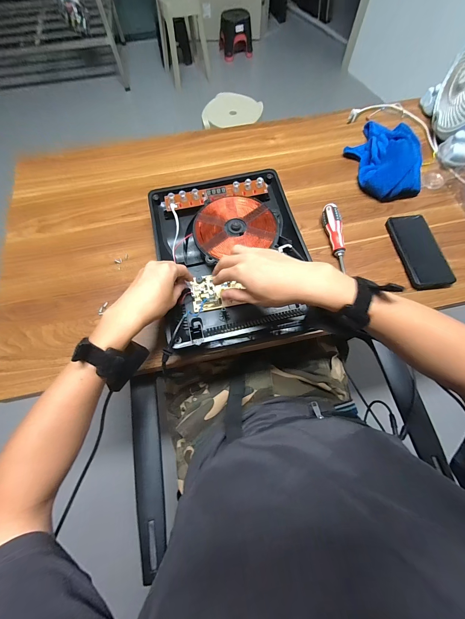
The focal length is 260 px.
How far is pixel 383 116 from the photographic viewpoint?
2.452 feet

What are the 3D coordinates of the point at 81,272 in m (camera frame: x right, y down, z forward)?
(-0.301, -0.074, 0.519)

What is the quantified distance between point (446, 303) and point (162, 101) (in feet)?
8.347

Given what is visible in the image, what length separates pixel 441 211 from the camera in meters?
0.571

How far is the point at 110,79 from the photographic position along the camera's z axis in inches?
78.10

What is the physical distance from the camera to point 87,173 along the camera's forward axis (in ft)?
2.081

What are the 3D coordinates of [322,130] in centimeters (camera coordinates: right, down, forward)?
(23.5, -46.9, 68.2)

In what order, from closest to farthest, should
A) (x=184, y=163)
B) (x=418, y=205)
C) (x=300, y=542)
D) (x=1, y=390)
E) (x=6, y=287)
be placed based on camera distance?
(x=300, y=542) → (x=1, y=390) → (x=6, y=287) → (x=418, y=205) → (x=184, y=163)

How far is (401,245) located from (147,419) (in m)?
0.619

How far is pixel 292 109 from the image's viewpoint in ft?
6.591

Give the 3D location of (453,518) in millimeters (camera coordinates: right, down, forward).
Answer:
(200, 190, 236)

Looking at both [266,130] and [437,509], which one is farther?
[266,130]

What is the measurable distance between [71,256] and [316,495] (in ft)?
1.906

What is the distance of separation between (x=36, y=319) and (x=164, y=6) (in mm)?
2450

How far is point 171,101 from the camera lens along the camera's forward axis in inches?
84.82

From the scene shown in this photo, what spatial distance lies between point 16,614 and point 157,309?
287 millimetres

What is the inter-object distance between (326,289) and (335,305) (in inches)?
0.86

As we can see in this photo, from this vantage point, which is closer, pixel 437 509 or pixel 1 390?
pixel 437 509

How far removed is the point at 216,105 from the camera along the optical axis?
1168mm

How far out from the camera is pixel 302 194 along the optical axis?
0.609 m

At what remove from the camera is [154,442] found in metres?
0.496

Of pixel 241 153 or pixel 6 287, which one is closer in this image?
pixel 6 287

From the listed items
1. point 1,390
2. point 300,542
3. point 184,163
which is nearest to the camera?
point 300,542
